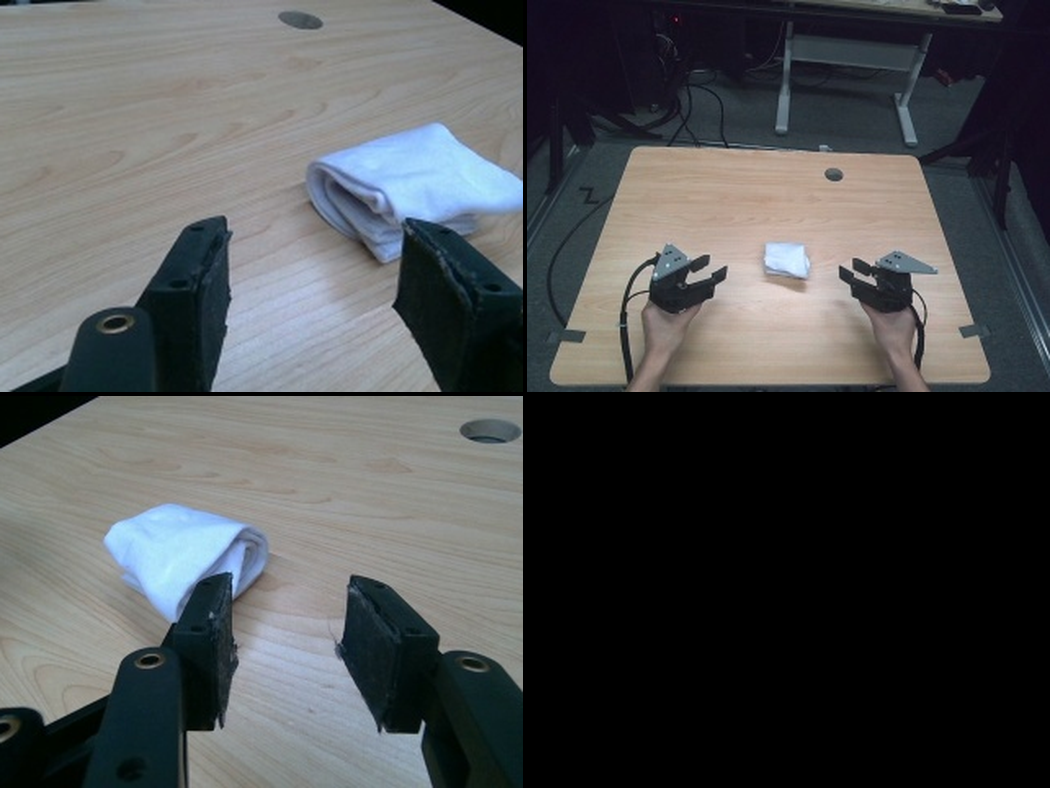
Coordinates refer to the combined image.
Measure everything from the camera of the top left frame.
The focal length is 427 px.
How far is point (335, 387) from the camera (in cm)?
18.0
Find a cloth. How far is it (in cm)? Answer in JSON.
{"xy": [418, 185], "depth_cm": 21.1}
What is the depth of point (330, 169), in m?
0.23
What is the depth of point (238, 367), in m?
0.18
